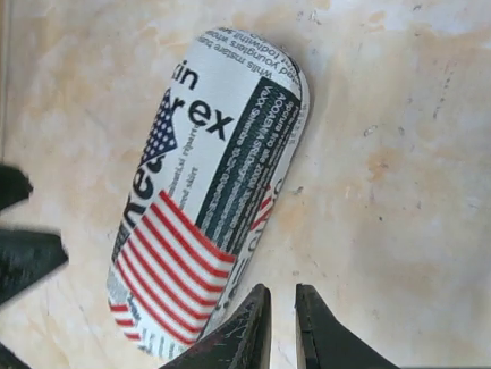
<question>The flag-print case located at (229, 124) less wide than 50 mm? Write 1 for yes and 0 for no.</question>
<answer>0</answer>
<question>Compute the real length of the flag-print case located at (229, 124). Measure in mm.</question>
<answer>154 mm</answer>
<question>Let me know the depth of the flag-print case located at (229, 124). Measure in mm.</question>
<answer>178 mm</answer>
